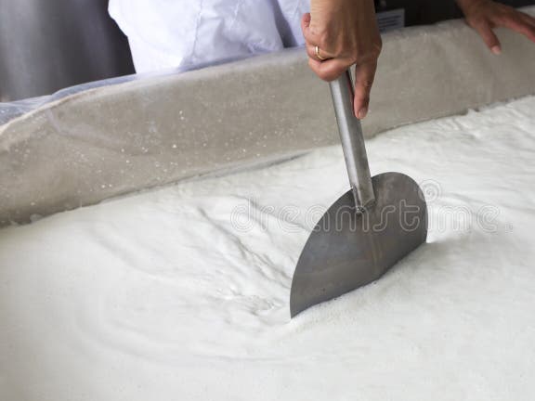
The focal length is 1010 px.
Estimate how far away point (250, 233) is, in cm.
131.1
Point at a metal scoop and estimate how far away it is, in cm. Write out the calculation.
Position in the image: (358, 221)
Endpoints: (339, 295), (348, 72)
Apparent size = sqrt((348 - 339)^2 + (295 - 72)^2) = 223 px
Physical size: about 26.0 cm
Distance from the camera = focal length * physical size / apparent size = 1010 * 26.0 / 223 = 117.8 cm
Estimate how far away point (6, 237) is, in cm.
130.1
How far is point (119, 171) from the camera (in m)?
1.368
